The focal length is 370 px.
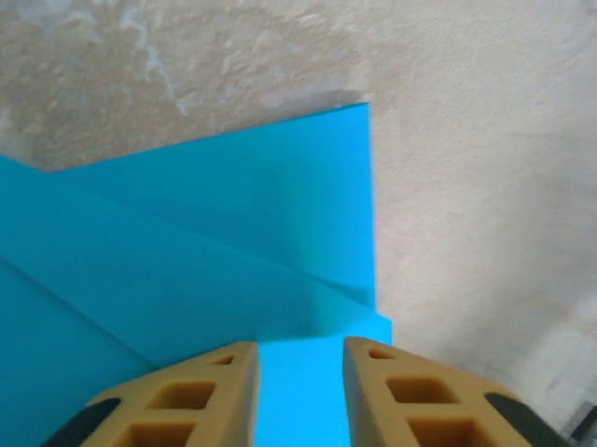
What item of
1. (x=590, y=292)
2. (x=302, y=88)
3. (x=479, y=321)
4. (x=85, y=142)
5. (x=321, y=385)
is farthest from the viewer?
(x=590, y=292)

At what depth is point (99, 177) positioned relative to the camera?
62 mm

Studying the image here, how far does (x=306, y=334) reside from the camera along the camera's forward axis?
9.8 cm

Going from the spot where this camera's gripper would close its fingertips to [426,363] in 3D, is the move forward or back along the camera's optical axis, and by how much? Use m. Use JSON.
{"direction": "back", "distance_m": 0.019}

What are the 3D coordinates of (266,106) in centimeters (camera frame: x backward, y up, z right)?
(-7.7, 2.4, -0.6)

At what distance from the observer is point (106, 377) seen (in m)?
0.072

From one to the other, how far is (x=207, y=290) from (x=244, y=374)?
0.76 inches

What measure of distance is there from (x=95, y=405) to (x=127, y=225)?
0.032 m

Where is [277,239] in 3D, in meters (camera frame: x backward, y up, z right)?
(-0.085, -0.004, -0.004)

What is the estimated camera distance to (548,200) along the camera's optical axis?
0.583 ft

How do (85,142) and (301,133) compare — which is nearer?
(85,142)

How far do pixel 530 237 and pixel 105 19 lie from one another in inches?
7.65

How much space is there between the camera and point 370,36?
88mm

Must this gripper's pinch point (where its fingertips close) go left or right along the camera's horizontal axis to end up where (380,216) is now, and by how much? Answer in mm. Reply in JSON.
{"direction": "right", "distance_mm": 25}

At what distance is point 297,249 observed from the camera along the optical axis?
0.090m

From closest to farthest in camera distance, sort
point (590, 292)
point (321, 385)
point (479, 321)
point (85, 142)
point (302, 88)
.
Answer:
1. point (85, 142)
2. point (302, 88)
3. point (321, 385)
4. point (479, 321)
5. point (590, 292)

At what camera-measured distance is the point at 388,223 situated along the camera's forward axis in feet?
0.367

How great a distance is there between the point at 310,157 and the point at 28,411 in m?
0.075

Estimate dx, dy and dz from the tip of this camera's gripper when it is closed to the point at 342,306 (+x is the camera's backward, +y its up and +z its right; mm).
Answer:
(-10, 10, 13)

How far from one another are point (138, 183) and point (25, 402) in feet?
0.149

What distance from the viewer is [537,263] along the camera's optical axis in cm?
19.4

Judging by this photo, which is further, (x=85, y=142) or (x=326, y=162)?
(x=326, y=162)

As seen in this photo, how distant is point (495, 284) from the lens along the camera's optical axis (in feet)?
0.558

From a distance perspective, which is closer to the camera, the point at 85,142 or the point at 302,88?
the point at 85,142

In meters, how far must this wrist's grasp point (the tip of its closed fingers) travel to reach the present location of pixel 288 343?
0.004

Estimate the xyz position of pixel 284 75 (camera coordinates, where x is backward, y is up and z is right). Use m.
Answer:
(-0.078, 0.031, -0.002)
